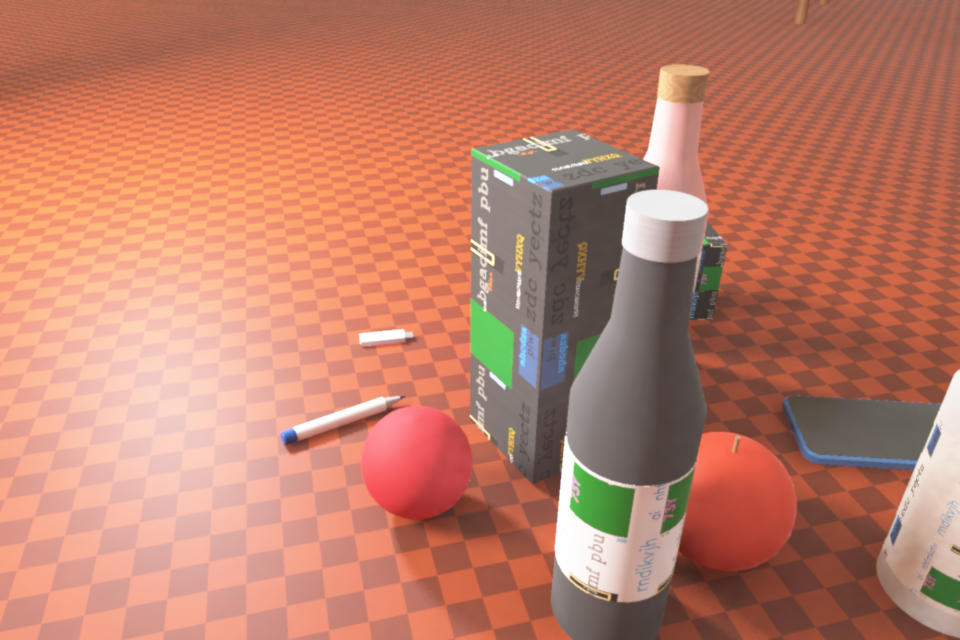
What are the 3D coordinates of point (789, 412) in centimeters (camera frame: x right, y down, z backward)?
(22.2, 6.6, -53.8)

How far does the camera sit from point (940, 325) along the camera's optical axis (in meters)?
0.66

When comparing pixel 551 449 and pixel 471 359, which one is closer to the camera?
pixel 551 449

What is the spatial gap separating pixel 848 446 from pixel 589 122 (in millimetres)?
768

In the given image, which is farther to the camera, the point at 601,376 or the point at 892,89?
the point at 892,89

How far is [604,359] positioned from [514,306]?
5.29 inches

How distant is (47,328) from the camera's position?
0.64m

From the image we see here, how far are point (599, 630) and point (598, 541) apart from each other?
0.06 meters

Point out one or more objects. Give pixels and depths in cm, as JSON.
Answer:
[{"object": "bottle", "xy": [633, 434], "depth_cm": 30.8}, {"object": "pen", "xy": [337, 419], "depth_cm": 52.4}]

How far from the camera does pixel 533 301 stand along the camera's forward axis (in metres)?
0.42

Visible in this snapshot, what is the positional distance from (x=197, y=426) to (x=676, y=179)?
36.9cm

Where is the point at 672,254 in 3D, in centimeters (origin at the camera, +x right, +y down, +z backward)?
(7.2, -2.4, -27.9)

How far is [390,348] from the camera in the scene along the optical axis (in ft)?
2.02

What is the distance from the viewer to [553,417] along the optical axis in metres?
0.46

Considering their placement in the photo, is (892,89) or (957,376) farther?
(892,89)

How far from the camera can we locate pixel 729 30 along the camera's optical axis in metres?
1.83

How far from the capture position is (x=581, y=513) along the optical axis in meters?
0.34

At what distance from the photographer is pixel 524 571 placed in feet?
1.39
